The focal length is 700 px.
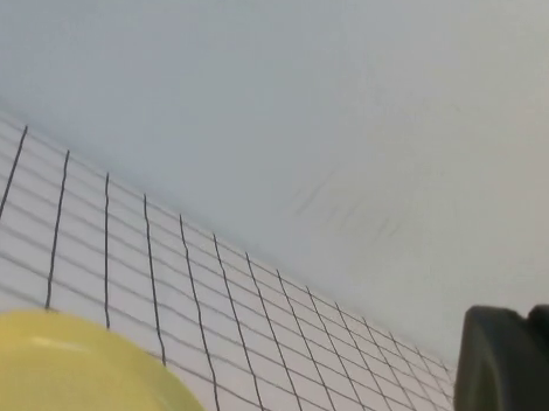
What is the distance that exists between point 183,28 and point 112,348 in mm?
351

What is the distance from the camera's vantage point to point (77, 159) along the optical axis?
2.332ft

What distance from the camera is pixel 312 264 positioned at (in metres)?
0.847

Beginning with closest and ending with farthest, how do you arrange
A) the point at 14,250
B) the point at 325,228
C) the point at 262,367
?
the point at 14,250 < the point at 262,367 < the point at 325,228

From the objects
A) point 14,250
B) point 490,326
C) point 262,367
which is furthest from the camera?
point 262,367

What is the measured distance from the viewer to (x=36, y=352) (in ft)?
1.395

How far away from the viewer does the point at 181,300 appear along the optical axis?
0.602 meters

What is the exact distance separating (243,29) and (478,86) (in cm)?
26.2

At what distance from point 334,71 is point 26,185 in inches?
13.00

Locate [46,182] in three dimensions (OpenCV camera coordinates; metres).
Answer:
(-0.203, -0.020, 0.623)

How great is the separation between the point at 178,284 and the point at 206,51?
239mm

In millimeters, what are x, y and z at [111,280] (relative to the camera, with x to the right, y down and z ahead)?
(-129, 60, 555)

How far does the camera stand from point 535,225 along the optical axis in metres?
0.870

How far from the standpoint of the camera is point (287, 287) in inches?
31.05

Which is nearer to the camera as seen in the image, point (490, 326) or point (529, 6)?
point (490, 326)

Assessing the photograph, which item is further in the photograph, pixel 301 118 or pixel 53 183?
pixel 301 118

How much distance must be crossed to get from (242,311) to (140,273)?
11.3cm

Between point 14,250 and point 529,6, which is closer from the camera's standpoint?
point 14,250

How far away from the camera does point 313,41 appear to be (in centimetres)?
71.5

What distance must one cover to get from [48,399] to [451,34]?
53.8 centimetres

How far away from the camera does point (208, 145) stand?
75.5cm

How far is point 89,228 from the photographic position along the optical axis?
605 mm

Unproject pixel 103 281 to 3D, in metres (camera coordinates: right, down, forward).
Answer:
(-0.134, 0.060, 0.547)
